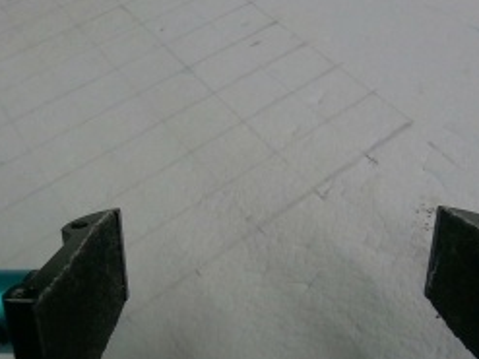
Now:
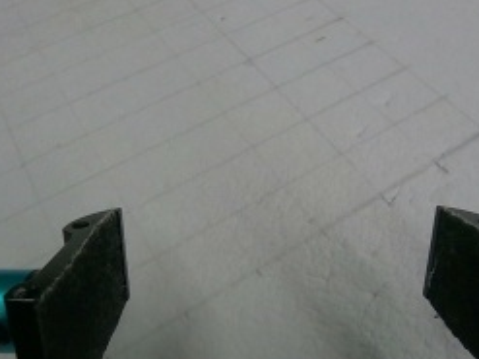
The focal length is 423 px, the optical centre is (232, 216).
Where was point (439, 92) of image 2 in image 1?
[368, 87]
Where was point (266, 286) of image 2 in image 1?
[205, 285]
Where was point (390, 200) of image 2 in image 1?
[323, 194]
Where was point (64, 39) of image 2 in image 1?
[7, 59]
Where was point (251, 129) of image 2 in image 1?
[189, 134]
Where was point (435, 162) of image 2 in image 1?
[365, 154]
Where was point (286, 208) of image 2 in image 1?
[223, 209]
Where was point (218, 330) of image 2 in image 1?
[159, 331]
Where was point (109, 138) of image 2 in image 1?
[52, 153]
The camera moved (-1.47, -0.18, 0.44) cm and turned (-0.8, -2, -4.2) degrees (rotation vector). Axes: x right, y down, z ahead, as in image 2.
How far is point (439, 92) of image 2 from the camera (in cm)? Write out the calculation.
Match in image 1: (368, 87)
Lens distortion: small
Corrected for the turn = (368, 87) rotated by (0.8, 2, 4.2) degrees = (395, 90)
Shift in x = 395 - 439 = -44 px
Pixels from centre = 395 - 232 = 163 px
Depth = (focal length * move right - pixels from centre * move ahead) / shift = (423 * (-1.47) - 163 * 0.44) / (-44) = (-621.81 - 71.72) / (-44) = -693.53 / (-44) = 15.8 cm
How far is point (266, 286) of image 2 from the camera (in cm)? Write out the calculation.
Match in image 1: (205, 285)
Lens distortion: small
Corrected for the turn = (205, 285) rotated by (0.8, 2, 4.2) degrees = (215, 277)
Shift in x = 215 - 266 = -51 px
Pixels from centre = 215 - 232 = -17 px
Depth = (focal length * move right - pixels from centre * move ahead) / shift = (423 * (-1.47) - (-17) * 0.44) / (-51) = (-621.81 - (-7.48)) / (-51) = -614.33 / (-51) = 12.0 cm
